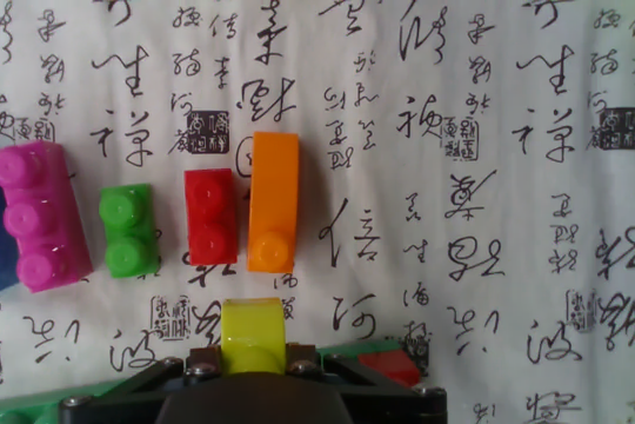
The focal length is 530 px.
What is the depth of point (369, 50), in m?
0.377
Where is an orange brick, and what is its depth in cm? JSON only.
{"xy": [273, 219], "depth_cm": 34.1}
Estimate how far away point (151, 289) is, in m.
0.378
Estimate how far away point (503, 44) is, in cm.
38.2
